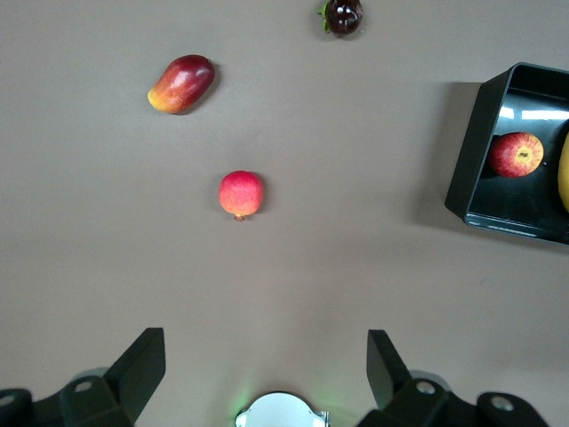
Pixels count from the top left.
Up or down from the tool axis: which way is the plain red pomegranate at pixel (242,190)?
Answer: The gripper should go up.
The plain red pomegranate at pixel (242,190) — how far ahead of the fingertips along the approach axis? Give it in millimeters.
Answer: 414 millimeters in the pointing direction.
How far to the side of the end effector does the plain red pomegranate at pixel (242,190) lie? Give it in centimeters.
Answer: 6.5 centimeters left, more or less.
